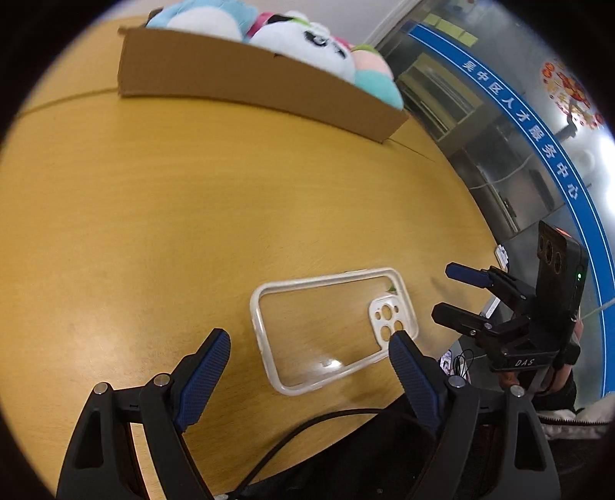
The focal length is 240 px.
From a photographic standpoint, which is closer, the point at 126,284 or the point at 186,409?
the point at 186,409

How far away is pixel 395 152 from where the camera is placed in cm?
40.7

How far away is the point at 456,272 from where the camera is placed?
0.774 feet

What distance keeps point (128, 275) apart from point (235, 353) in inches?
3.17

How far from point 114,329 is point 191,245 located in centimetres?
7.3

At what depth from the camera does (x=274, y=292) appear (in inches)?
6.21

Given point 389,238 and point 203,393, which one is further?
point 389,238

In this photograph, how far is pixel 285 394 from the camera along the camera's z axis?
0.426ft

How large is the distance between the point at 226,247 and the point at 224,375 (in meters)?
0.083

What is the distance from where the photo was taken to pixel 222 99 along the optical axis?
21.4 cm

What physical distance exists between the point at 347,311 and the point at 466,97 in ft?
3.324

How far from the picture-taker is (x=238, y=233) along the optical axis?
0.162 metres

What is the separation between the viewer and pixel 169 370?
0.340 ft

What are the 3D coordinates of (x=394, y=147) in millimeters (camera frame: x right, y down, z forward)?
(179, -247, 422)

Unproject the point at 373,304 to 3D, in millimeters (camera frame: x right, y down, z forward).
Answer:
(57, 33, 200)

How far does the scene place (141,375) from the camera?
0.093 metres

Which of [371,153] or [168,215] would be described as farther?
[371,153]
